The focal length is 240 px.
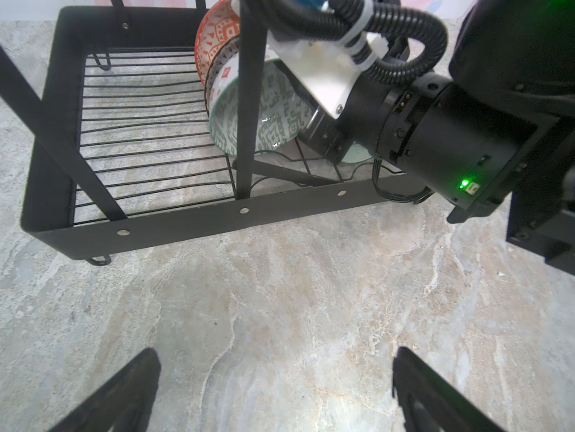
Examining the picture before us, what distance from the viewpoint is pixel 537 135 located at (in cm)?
12.2

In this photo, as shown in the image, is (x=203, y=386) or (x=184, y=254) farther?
(x=184, y=254)

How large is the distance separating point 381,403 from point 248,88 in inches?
10.09

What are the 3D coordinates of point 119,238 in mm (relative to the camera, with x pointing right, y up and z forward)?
(-136, -17, 189)

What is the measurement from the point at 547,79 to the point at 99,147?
36.8 cm

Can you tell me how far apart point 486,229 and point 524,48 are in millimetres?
297

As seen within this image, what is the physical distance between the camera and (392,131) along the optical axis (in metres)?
0.161

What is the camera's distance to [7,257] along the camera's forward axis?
207 mm

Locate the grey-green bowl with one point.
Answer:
(273, 112)

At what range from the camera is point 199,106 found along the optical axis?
0.330 meters

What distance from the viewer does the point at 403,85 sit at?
6.13 inches

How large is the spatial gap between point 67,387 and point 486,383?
0.370 meters

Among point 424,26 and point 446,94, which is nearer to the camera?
point 424,26

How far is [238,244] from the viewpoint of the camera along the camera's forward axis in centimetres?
25.5

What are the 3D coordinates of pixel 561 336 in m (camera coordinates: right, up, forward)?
(0.304, -0.125, 0.280)

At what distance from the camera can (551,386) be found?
0.825 ft

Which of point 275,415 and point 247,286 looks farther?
point 247,286

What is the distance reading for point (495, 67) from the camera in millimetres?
109
